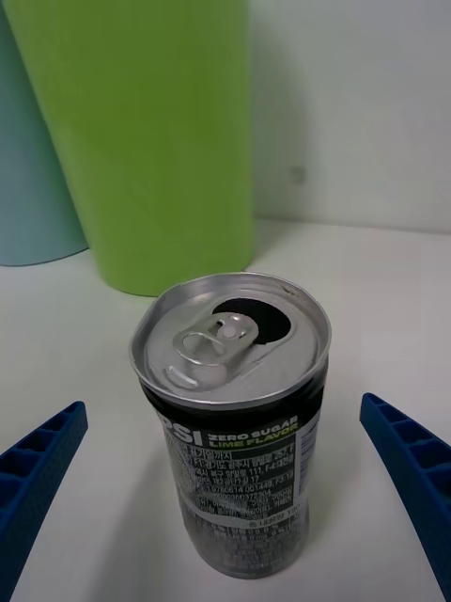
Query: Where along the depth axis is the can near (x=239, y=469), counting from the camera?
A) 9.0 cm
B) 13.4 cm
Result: A
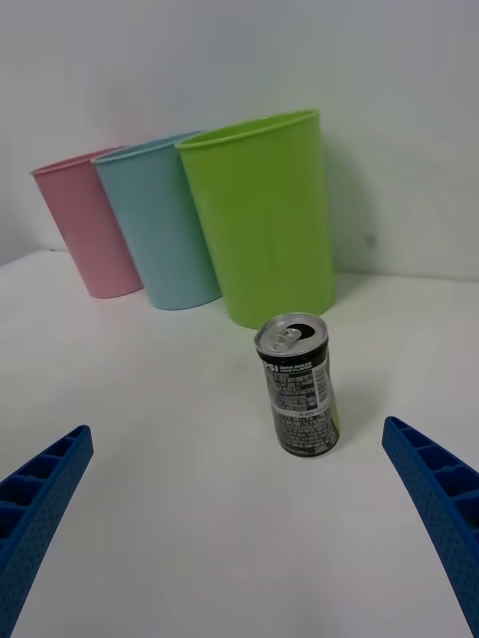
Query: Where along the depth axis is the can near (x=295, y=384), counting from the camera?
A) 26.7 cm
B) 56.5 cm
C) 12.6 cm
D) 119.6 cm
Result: A
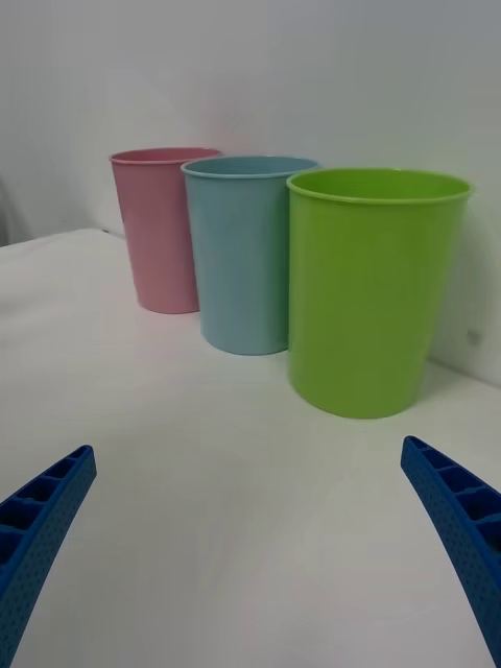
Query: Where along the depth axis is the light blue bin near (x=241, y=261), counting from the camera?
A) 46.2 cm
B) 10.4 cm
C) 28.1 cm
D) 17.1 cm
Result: A
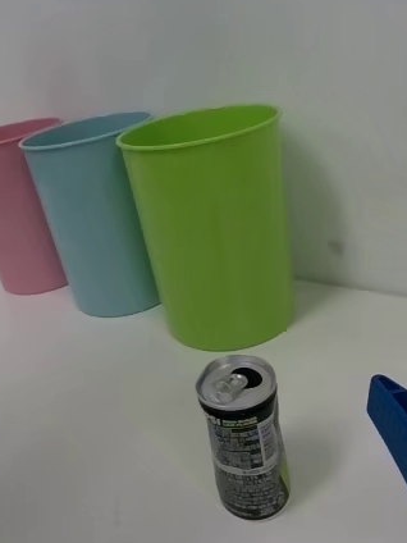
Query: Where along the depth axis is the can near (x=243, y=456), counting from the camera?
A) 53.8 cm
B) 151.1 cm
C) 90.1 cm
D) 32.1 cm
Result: D
